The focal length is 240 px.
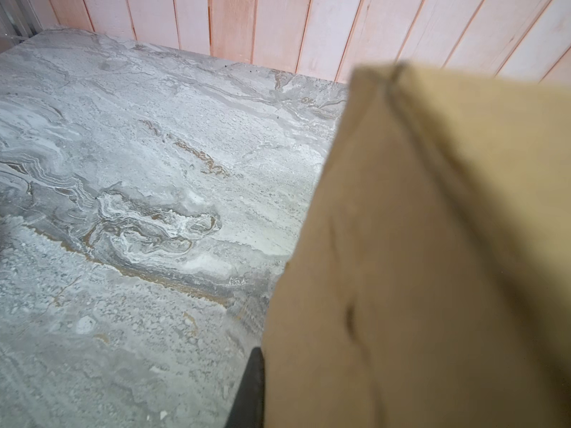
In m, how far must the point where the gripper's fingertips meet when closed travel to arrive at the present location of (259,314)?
0.072

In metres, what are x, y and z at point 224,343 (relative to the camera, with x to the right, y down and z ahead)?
(-0.039, 0.077, 0.148)

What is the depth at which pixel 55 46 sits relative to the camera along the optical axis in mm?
313

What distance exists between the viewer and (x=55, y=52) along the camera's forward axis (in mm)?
305

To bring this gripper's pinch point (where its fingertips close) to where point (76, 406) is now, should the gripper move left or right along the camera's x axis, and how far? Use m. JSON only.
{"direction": "left", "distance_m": 0.103}

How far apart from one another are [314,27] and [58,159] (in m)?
0.349

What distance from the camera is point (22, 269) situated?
0.148 metres

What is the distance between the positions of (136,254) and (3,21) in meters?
0.446

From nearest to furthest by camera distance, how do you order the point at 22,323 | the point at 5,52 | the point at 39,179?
the point at 22,323
the point at 39,179
the point at 5,52

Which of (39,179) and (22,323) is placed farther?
(39,179)

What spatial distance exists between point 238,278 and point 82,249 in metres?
0.115

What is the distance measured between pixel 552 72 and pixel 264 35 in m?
0.412

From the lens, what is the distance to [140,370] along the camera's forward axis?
0.430ft

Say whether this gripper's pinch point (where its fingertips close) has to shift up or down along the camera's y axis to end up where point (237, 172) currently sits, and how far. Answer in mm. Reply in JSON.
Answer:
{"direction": "up", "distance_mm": 92}

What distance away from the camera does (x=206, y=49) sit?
0.375m

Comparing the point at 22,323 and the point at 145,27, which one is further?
the point at 145,27

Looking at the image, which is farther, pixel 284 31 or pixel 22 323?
pixel 284 31

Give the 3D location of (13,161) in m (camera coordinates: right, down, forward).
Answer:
(-0.241, -0.044, 0.196)

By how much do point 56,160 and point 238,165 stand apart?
0.165 metres

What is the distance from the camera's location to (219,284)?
16.9 cm

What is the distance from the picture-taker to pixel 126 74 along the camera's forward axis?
0.999 feet

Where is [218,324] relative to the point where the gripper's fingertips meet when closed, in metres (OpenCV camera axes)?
(-0.037, 0.015, 0.062)

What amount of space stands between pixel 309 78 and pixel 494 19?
9.47 inches

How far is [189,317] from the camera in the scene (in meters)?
0.153

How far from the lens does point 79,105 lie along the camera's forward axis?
25.3 cm

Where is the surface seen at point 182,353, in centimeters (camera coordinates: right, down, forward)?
(-6.3, 8.0, 14.0)

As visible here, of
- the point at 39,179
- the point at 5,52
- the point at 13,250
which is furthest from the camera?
the point at 5,52
